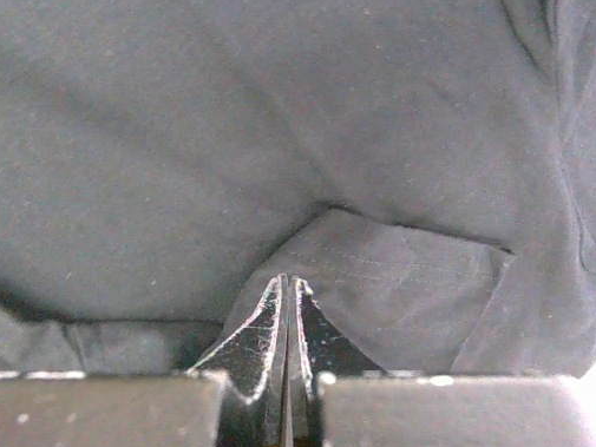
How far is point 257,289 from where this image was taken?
7.22 inches

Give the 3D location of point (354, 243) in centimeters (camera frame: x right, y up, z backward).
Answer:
(2.4, -0.8, -19.4)

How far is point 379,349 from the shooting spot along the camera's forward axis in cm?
22.6

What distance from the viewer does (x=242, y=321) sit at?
0.180 metres

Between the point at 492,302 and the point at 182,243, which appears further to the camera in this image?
the point at 492,302

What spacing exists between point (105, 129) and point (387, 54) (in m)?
0.100

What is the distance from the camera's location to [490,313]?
244 millimetres

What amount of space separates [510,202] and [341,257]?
87 millimetres

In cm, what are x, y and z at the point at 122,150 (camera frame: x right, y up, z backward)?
(-5.7, 2.4, -14.8)

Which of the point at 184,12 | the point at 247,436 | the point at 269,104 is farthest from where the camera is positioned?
the point at 269,104

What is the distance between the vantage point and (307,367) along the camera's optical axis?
0.080 meters

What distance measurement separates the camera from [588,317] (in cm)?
27.8

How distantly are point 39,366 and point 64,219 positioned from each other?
0.196 ft

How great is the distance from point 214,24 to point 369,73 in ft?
0.190

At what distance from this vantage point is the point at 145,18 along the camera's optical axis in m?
0.135

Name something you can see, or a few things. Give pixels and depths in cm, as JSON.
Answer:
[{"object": "shirt", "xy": [215, 106], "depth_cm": 15.3}]

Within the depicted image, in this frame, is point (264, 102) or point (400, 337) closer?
point (264, 102)

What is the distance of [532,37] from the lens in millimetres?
184
